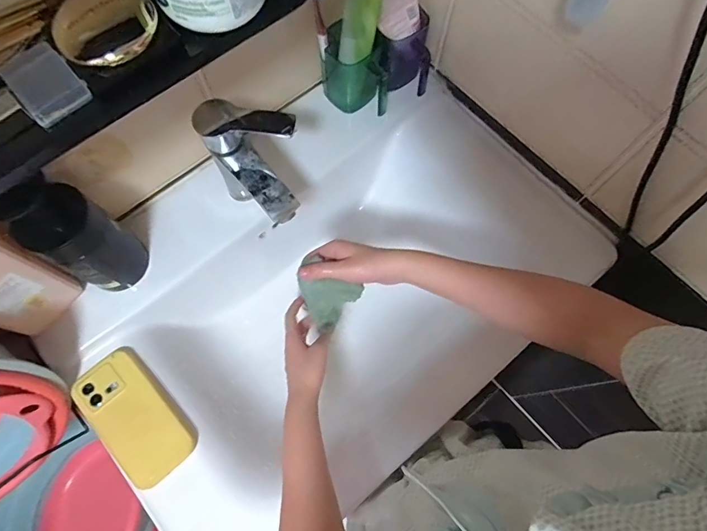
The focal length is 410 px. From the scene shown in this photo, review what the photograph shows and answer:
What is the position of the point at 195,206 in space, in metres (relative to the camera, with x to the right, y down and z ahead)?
(-0.228, -0.081, 0.595)

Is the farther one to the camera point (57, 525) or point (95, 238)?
point (57, 525)

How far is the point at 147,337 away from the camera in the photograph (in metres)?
0.557

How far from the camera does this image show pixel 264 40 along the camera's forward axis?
2.250ft

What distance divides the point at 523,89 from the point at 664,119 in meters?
0.181

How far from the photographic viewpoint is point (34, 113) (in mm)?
317

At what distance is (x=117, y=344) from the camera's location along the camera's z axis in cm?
54.4

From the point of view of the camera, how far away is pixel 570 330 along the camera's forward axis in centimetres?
39.5

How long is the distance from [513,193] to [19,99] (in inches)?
24.00

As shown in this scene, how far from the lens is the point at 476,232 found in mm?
693

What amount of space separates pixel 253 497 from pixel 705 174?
0.641 m

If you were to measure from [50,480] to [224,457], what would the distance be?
1.884 feet

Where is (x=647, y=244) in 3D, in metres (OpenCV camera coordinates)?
(0.392, -0.026, 0.560)

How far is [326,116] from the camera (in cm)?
67.1

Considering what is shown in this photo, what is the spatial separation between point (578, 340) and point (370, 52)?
0.444 meters

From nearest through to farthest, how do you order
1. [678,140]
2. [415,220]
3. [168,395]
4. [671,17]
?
[671,17], [678,140], [168,395], [415,220]

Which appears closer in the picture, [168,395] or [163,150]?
[168,395]

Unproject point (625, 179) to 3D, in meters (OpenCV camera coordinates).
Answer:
(0.341, -0.105, 0.534)

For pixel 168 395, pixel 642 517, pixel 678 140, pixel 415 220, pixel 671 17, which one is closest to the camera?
pixel 642 517

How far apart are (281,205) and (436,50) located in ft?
1.185

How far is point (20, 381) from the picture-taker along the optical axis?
0.454 meters

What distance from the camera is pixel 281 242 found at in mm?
640

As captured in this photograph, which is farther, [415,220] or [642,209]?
[415,220]
